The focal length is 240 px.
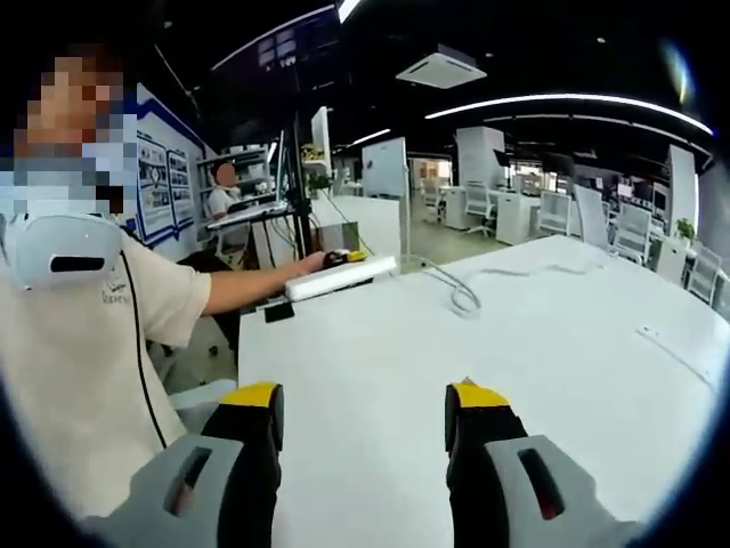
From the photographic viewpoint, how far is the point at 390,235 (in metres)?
2.04

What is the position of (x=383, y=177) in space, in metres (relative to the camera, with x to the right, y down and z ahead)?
(0.213, -1.088, 2.450)

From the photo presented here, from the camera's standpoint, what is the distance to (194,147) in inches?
128.06

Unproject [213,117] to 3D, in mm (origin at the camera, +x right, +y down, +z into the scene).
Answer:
(-2895, -3098, 3176)

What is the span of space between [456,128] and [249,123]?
6252 millimetres

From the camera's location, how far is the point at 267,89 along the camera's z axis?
59.8 centimetres

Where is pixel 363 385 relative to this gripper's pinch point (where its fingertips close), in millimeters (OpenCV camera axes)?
(-12, 58, 109)

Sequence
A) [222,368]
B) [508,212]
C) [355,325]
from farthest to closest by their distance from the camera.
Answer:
1. [508,212]
2. [222,368]
3. [355,325]

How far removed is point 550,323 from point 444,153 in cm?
617.3

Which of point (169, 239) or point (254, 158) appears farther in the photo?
point (254, 158)

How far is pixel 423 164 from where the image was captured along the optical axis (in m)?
5.25

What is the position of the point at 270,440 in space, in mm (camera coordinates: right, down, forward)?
(-36, 62, 72)

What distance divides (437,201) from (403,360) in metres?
4.74

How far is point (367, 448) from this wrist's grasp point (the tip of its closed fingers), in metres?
0.10

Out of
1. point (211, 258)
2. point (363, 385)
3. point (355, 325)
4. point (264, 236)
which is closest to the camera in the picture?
point (363, 385)

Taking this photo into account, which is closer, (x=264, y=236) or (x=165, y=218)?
(x=264, y=236)

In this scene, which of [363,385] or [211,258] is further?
[211,258]

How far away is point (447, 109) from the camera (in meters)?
3.79

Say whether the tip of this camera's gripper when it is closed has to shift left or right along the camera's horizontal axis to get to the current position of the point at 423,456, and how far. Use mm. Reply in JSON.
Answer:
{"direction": "right", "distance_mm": 37}

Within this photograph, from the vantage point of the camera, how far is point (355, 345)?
30.1 cm

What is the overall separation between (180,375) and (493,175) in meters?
6.96

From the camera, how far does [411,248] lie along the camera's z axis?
3.27m

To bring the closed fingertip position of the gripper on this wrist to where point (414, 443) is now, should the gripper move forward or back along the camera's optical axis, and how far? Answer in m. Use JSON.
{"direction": "forward", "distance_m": 0.038}

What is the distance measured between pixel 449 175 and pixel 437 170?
40.3cm

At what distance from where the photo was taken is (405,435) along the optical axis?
0.17 metres

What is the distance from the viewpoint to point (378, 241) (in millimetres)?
2010

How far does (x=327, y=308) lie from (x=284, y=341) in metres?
0.10
